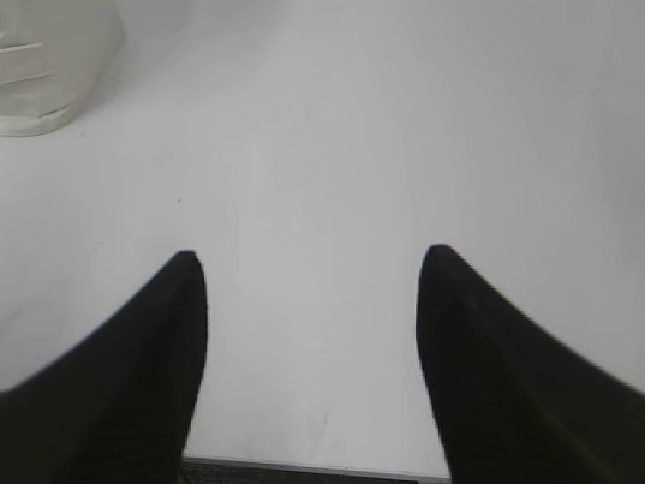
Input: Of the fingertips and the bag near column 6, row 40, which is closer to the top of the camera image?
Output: The bag near column 6, row 40
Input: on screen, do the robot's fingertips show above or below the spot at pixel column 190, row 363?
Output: Above
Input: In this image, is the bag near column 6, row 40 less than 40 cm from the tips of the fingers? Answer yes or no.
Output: Yes
